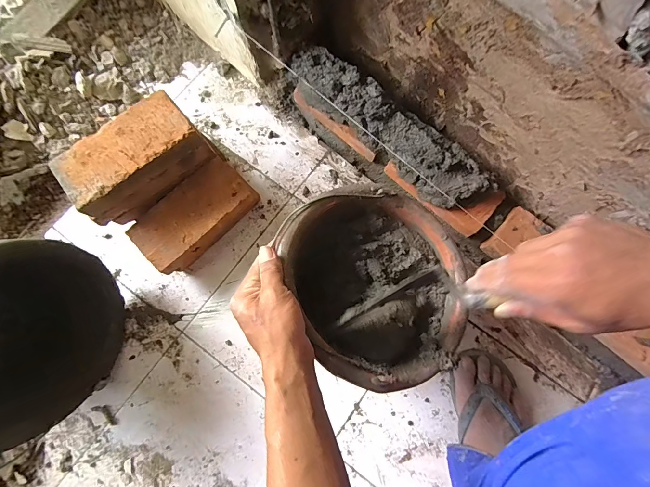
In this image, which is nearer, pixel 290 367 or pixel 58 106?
pixel 290 367

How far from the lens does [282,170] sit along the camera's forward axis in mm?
628

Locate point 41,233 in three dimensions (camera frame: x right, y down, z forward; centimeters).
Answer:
(-50.3, -1.8, 60.1)

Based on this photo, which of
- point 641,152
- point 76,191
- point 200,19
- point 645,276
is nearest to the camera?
point 645,276

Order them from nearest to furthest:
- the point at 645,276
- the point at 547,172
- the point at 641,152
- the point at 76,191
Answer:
1. the point at 645,276
2. the point at 641,152
3. the point at 76,191
4. the point at 547,172

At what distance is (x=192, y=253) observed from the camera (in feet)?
1.782

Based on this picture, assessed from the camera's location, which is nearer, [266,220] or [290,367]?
[290,367]

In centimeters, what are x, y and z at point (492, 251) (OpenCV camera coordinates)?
(27.5, 1.3, 55.8)

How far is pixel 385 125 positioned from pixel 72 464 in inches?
28.14

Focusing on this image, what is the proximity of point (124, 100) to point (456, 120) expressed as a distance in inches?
23.57

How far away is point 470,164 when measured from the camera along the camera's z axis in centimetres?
52.5

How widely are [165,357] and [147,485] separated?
0.185 metres

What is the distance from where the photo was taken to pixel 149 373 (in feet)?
1.799

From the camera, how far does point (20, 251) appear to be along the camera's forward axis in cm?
42.5

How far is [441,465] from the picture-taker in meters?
0.532

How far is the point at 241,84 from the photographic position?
66.1cm

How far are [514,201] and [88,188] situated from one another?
0.656 meters

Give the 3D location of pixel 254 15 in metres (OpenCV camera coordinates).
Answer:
(-0.108, -0.350, 0.522)

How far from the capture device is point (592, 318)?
0.263 metres

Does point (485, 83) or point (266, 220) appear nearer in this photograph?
point (485, 83)

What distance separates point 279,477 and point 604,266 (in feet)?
0.993

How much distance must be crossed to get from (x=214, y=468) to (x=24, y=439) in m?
0.249

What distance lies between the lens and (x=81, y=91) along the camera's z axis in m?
0.616
